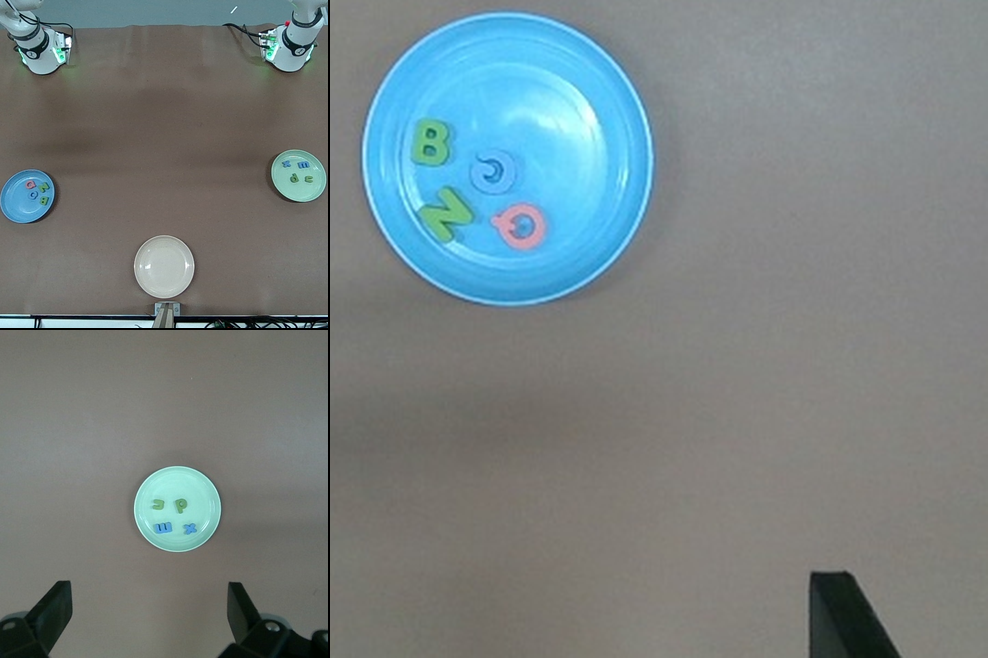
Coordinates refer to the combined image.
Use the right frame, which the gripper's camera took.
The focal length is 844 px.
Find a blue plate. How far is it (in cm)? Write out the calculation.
Pixel: (592, 109)
Edges: (509, 14), (509, 307)
Size in pixels = 307 − 14 = 293 px
True size ≈ 20.0 cm
Distance from the camera = focal length × true size / size in pixels = 844 × 20.0 / 293 = 57.6 cm
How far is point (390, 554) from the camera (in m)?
0.637
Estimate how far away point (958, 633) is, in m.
0.636
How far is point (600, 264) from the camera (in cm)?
58.4
